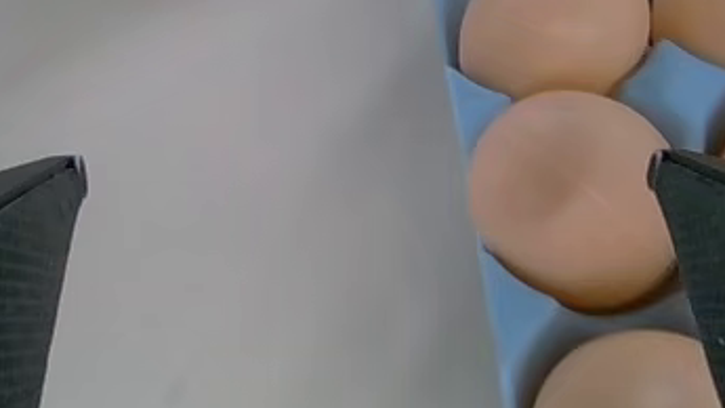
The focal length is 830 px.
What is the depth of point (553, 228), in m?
0.15
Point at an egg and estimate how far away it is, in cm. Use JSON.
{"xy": [564, 209], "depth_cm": 14.5}
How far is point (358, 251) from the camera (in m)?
0.20
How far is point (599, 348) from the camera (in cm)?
13.6
